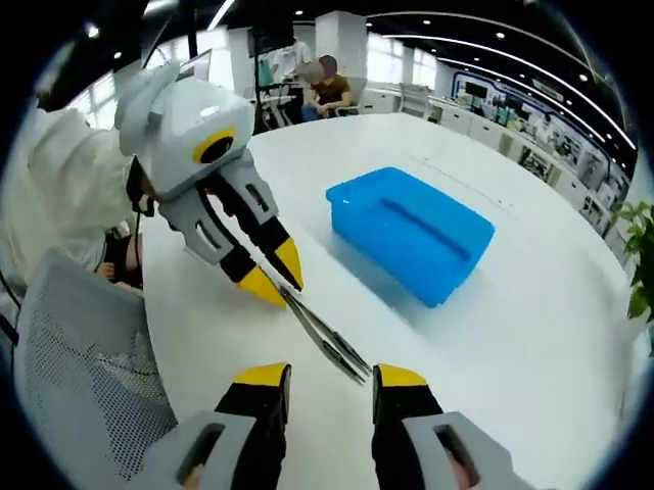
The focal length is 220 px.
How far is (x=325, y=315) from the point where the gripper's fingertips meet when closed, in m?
0.066

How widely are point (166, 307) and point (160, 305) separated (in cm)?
1.0

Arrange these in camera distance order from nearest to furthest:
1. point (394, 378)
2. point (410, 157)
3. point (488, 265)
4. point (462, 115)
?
point (394, 378), point (488, 265), point (410, 157), point (462, 115)

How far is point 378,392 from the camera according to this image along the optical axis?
0.078 metres

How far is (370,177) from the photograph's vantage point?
0.256m

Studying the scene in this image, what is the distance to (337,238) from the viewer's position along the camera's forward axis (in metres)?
0.256

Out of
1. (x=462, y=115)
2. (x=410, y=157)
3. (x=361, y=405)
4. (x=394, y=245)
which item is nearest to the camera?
(x=361, y=405)

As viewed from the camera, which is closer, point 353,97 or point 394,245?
point 394,245

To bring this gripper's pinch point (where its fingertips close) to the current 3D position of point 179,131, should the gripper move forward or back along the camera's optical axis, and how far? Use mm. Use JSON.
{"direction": "back", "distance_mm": 60}

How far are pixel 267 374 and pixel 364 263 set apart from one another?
0.165 metres

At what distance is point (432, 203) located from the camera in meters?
0.245

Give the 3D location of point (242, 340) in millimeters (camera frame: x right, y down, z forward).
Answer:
(-79, 75, 173)

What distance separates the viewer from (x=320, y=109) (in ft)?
5.371

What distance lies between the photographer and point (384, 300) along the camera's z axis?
0.657 ft

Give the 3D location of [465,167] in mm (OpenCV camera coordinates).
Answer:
(335, -222, 426)

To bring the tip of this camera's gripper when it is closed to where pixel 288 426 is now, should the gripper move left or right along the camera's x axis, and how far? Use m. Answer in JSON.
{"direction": "left", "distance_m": 0.036}

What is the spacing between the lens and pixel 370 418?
13.0 cm

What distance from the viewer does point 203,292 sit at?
0.205 metres

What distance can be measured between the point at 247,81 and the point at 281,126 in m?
2.486

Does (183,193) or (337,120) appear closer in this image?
(183,193)

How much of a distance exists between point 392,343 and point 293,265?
110mm

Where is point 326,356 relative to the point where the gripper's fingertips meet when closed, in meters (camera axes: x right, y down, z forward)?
(-0.007, 0.021, 0.040)

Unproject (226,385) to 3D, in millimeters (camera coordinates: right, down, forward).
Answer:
(-88, 108, 144)

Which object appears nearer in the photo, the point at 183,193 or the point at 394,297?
the point at 183,193

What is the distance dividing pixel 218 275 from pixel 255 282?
88 millimetres

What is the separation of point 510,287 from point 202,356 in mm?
352

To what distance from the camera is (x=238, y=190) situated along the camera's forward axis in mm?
145
